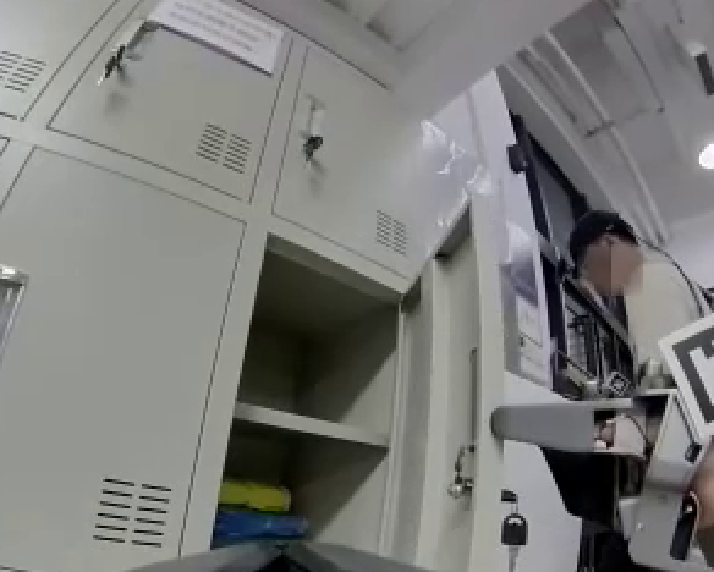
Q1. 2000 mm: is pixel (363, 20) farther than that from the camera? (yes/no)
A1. No

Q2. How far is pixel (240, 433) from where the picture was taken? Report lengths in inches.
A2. 28.2 in

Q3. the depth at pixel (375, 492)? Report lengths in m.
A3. 0.534 m

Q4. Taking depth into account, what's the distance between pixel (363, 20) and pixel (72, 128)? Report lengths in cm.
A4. 162.4 cm

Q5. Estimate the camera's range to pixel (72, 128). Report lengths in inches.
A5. 13.5 in

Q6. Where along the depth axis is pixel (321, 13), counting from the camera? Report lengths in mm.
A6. 1446 mm

